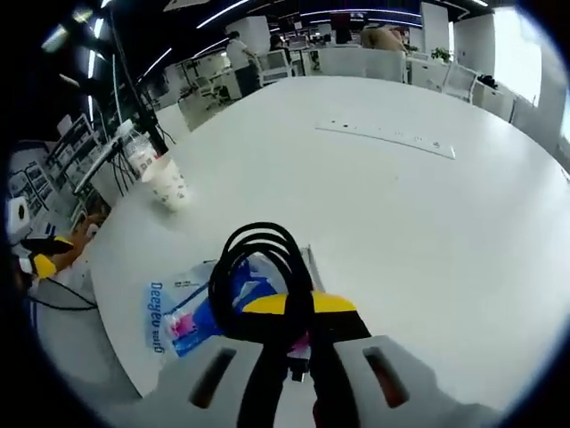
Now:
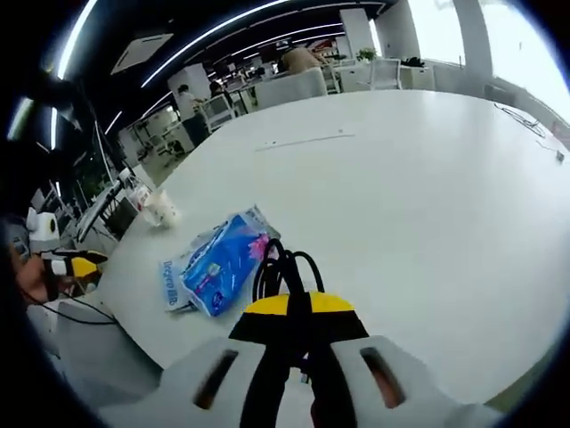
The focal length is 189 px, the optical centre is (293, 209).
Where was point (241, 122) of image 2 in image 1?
[300, 84]
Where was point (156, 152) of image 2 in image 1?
[200, 93]
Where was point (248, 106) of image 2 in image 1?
[307, 69]
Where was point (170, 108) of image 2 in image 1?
[224, 53]
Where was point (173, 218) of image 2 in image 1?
[179, 202]
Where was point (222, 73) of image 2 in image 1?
[286, 30]
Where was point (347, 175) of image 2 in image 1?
[447, 232]
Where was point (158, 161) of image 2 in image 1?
[201, 103]
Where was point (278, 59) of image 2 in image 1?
[349, 30]
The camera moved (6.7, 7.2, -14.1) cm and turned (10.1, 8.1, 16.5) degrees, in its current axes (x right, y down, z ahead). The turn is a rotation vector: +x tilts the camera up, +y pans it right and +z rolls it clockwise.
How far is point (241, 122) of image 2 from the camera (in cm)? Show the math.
In image 1: (300, 84)
Lens distortion: too large to triangulate
Estimated depth ≈ 91.2 cm
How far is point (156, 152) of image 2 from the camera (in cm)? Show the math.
In image 1: (200, 93)
Lens distortion: too large to triangulate
Estimated depth ≈ 376.4 cm
